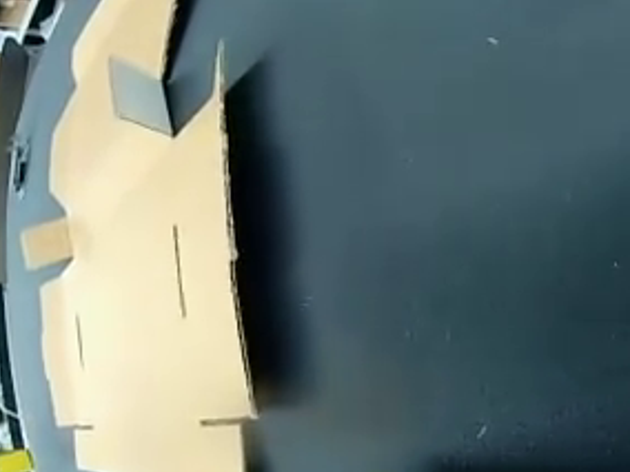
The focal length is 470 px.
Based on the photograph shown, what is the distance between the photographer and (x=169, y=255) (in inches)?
8.68

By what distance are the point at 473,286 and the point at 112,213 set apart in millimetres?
250

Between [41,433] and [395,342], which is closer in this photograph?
[395,342]

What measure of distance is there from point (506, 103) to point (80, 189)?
0.336 meters

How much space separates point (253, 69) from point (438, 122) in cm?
9.3

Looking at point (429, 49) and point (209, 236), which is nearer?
point (429, 49)

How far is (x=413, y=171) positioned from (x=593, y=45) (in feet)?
0.190

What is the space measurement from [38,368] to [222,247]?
0.466 metres

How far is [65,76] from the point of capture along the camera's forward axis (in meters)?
0.475

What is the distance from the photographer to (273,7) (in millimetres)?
178

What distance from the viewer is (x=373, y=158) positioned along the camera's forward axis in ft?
0.438

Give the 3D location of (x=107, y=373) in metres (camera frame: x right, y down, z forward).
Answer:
(-0.144, 0.087, 0.288)

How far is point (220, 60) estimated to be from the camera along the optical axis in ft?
0.638

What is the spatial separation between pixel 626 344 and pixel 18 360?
2.672ft

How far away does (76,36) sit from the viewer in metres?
0.466

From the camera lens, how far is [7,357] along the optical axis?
119.7cm

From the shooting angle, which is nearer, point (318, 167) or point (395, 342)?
point (395, 342)

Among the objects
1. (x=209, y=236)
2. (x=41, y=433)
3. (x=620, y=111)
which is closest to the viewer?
(x=620, y=111)

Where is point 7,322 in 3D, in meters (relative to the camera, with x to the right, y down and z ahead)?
(-0.988, 0.216, 1.243)

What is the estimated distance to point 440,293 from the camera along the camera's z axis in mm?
114

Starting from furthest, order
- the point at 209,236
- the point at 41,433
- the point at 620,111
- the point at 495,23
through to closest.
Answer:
the point at 41,433, the point at 209,236, the point at 495,23, the point at 620,111

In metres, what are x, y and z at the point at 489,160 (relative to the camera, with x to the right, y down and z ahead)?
(0.041, -0.019, 0.107)

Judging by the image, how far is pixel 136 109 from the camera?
20.5 cm
